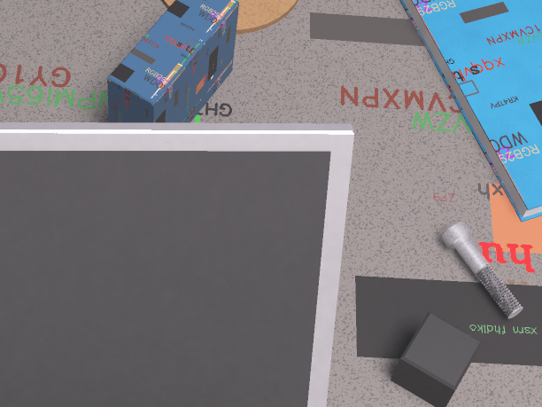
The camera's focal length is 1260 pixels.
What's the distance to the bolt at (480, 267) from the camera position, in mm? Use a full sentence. The bolt at (480, 267) appears at a camera distance of 673 mm.
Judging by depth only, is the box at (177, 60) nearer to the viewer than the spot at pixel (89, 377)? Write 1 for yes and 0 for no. 0
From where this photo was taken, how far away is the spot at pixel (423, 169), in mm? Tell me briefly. The spot at pixel (423, 169) sits 715 mm from the camera.
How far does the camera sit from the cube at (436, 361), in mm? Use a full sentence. The camera's distance to the cube at (436, 361) comes out to 622 mm.
